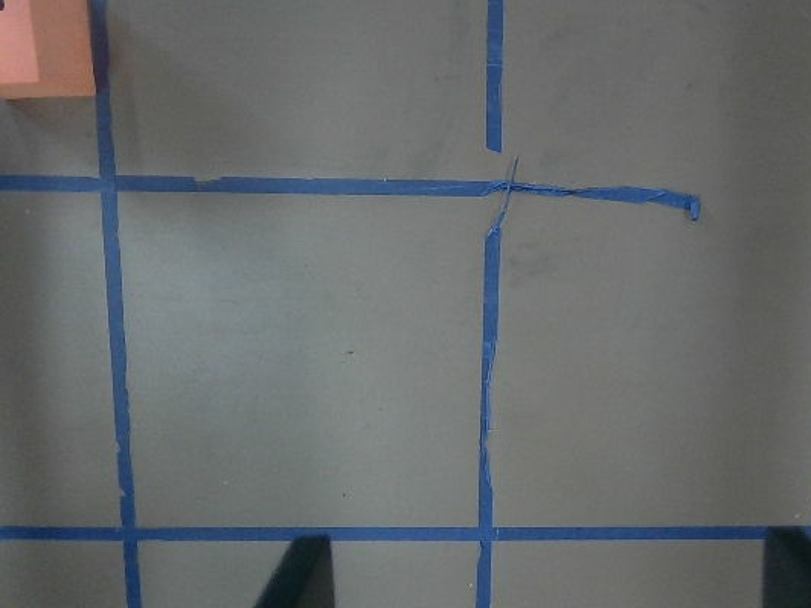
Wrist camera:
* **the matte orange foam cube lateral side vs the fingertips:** Left
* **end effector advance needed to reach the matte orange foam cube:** 24 cm
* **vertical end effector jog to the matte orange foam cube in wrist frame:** Up by 18 cm
